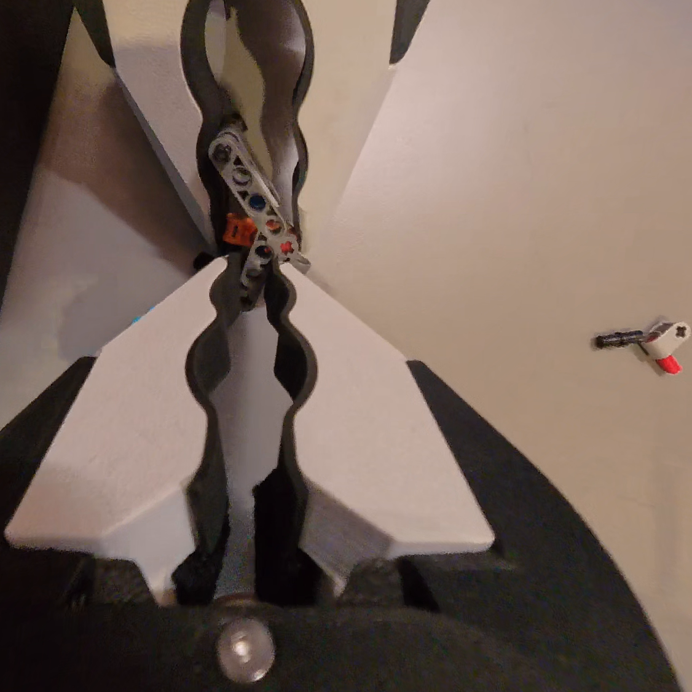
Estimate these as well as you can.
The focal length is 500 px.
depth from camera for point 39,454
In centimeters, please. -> 6.8 centimetres from the camera.
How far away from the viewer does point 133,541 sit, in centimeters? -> Point 133,541 sits about 6.2 centimetres away.
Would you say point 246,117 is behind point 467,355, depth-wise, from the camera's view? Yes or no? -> No.
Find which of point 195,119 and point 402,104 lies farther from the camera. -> Looks like point 402,104.
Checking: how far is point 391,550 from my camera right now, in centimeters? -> 6.7 centimetres.
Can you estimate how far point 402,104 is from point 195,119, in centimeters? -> It's about 9.1 centimetres.
